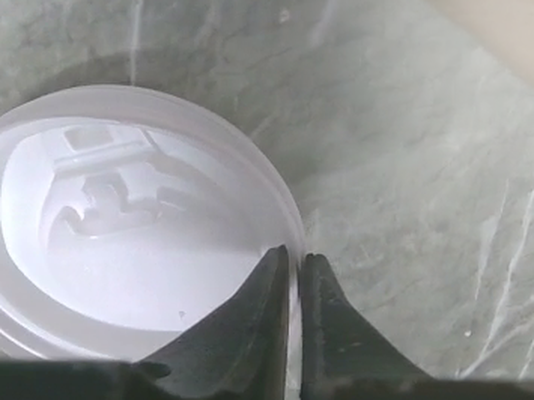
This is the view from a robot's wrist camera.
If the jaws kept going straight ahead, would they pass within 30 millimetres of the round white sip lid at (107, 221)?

nope

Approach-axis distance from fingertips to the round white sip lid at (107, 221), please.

18 millimetres

